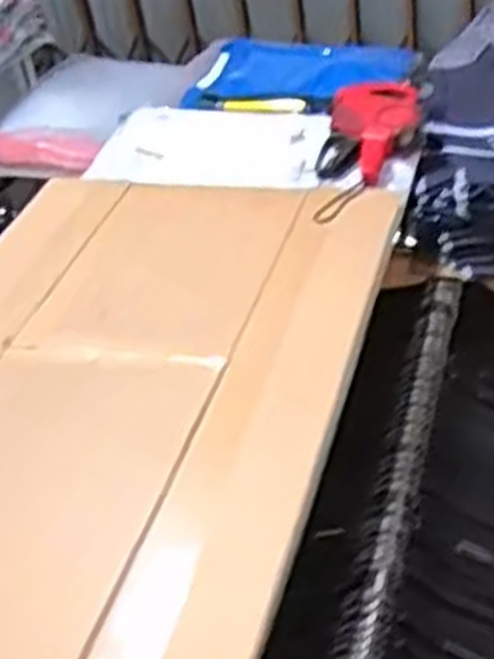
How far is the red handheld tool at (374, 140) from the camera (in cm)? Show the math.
Edge pixels: (373, 81), (373, 186)
Actual size across the line of sight ≈ 14.6 cm
Apparent size = 186 - 81 = 105 px
Focal length ≈ 930 px
Distance = focal length · actual size / apparent size = 930 · 14.6 / 105 = 129.3 cm
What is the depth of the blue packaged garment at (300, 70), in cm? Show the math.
Edge pixels: (180, 106), (420, 60)
Actual size across the line of sight ≈ 40.6 cm
Apparent size = √((420 - 180)² + (106 - 60)²) = 244 px
Distance = focal length · actual size / apparent size = 930 · 40.6 / 244 = 154.7 cm
